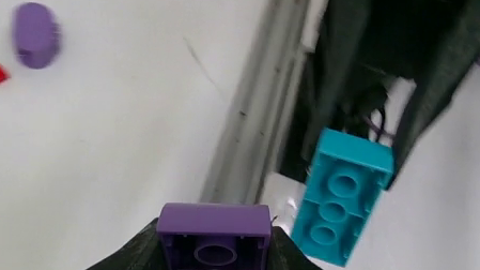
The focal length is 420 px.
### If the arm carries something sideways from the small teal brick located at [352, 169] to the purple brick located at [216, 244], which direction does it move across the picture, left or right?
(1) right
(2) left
2

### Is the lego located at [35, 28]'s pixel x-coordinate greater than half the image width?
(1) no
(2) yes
1

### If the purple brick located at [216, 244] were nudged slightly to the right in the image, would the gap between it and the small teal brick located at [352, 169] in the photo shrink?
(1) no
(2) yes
2

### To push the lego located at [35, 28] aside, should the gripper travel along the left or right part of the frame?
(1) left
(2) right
1

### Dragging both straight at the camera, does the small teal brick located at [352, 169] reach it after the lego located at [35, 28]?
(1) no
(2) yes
1

